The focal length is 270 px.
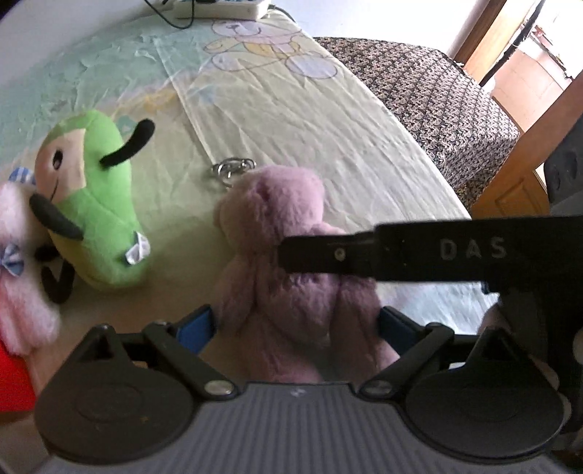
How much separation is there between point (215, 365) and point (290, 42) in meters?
0.40

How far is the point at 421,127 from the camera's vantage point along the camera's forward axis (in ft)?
1.56

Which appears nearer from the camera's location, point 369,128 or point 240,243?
point 240,243

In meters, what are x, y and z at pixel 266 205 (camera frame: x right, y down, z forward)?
(-0.015, -0.017, 0.118)

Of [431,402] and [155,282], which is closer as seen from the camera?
[431,402]

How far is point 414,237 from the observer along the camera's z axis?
2.92 inches

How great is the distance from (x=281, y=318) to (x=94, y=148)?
14.5cm

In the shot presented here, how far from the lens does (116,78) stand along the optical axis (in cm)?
23.3

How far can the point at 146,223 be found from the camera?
0.582 feet

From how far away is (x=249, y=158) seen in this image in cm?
21.5

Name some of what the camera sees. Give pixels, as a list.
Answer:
- bear [285,204]

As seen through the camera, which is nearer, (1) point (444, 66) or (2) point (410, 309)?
(2) point (410, 309)

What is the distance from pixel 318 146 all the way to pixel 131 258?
17.8cm

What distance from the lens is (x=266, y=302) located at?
0.406 ft

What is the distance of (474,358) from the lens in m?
0.07

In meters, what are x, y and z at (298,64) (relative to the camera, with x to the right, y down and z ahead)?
(-0.003, -0.222, 0.283)

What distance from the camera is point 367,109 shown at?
269mm

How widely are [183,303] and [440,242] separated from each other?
15.2cm
